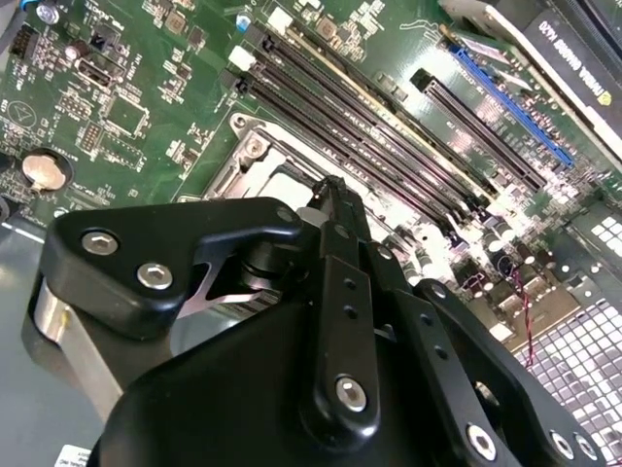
**Give me the depth of the cpu at (279, 185). A rough figure will do.**
20 cm

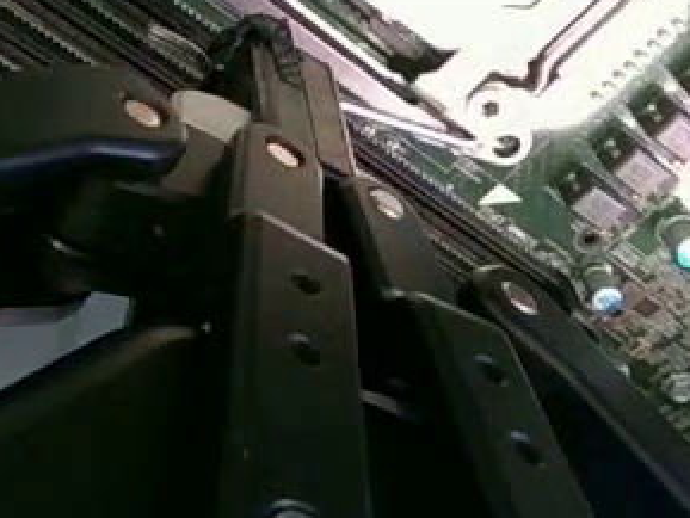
**Give me the depth of pixel (583, 13). A rough figure will do.**
17 cm

